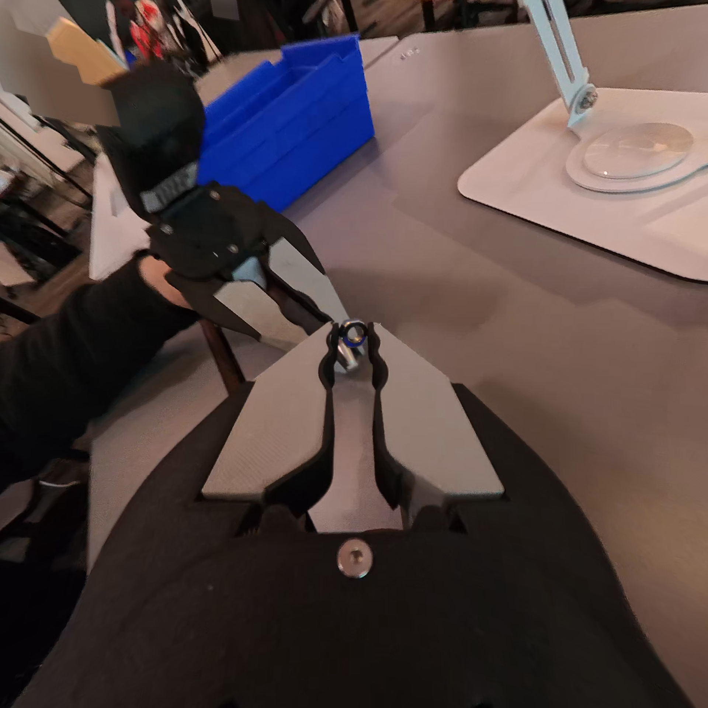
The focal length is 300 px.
(1) is the spot at pixel (273, 2) behind the blue bin at (291, 122) depth-wise
Solution: Yep.
(2) what depth is the spot at pixel (531, 332) at
Round it.
Solution: 20 centimeters.
(3) Where along the depth axis is the spot at pixel (439, 197), counting from the camera? Round it.
Solution: 30 centimeters.
(4) Could you estimate how far the spot at pixel (253, 294) is from the camera? Round it.
Solution: 20 centimeters.
(5) the depth at the spot at pixel (288, 235)? Round it.
Solution: 22 centimeters.
